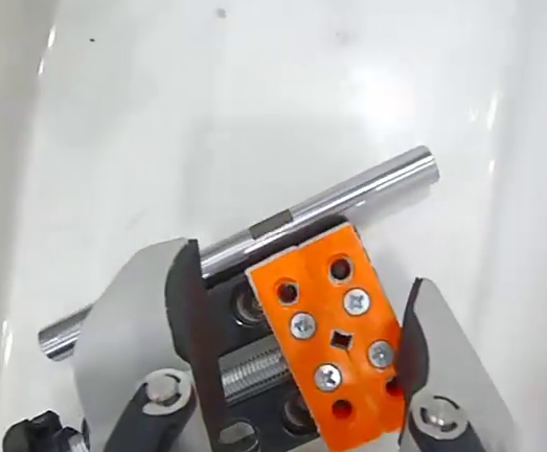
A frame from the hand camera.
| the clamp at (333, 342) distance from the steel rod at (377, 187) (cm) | 6.8 |
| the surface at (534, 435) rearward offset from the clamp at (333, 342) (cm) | 4.0 |
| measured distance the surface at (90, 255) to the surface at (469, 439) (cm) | 15.1 |
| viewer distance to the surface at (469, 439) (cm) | 8.1 |
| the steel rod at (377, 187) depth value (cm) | 17.7 |
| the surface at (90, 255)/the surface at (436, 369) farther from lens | surface at (90, 255) |
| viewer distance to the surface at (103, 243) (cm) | 19.0 |
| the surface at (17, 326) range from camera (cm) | 18.9 |
